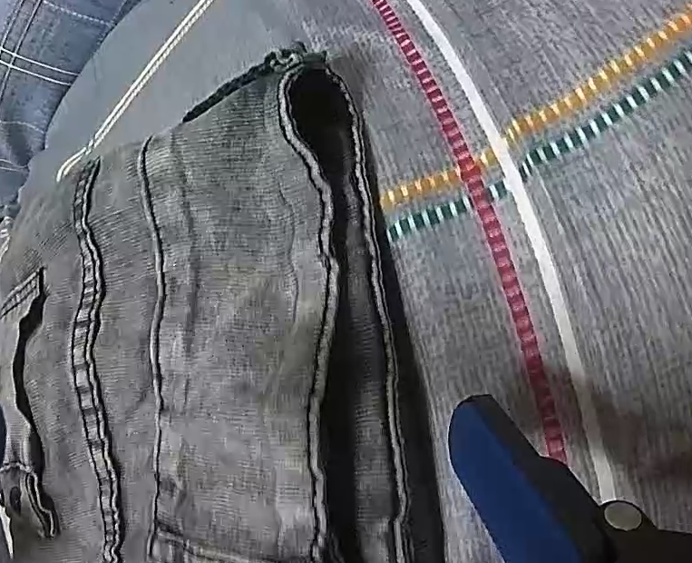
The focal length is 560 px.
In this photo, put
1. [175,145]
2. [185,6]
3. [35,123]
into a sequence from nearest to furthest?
[175,145], [185,6], [35,123]

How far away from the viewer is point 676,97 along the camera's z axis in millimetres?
113

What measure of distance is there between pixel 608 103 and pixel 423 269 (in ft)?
0.217

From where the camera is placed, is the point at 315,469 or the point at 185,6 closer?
the point at 315,469

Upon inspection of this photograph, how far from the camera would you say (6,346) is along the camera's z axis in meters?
0.238

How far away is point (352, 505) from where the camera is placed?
5.38 inches

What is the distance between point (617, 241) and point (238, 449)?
112 mm

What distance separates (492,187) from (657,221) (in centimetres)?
4.7

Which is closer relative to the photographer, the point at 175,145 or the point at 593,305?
the point at 593,305

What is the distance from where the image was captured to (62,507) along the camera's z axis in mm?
195

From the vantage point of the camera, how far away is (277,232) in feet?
0.532

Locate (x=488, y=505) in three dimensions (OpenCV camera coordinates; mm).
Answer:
(29, 42, 98)

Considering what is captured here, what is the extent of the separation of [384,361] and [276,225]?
0.052 m

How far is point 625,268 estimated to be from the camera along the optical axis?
12.1 cm

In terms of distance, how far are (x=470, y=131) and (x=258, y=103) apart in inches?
2.57

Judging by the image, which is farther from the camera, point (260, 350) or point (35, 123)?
point (35, 123)

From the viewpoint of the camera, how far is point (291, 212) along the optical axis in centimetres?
16.1

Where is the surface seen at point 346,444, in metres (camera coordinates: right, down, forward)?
(0.001, 0.042, 0.140)

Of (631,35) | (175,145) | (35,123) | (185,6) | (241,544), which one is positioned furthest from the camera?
(35,123)

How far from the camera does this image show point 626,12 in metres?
0.122

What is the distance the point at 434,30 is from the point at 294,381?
116 mm

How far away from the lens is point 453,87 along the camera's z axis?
6.25 inches

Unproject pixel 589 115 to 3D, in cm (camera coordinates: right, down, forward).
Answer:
(6.4, -4.0, 12.9)
